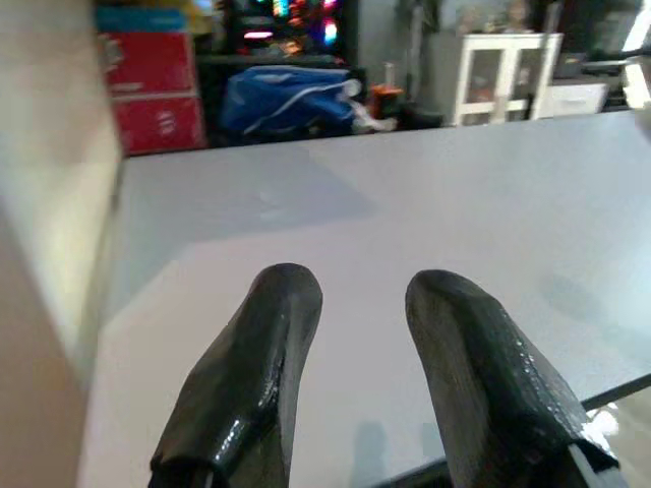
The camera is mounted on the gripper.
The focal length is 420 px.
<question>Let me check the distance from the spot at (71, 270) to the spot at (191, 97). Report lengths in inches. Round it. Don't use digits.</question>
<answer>Twenty-three inches</answer>
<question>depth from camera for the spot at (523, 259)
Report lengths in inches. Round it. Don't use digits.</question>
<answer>Sixteen inches</answer>
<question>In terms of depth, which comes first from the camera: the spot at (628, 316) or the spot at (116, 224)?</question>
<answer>The spot at (628, 316)</answer>
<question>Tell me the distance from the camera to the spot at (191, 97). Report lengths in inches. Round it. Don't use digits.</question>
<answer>Thirty-one inches</answer>
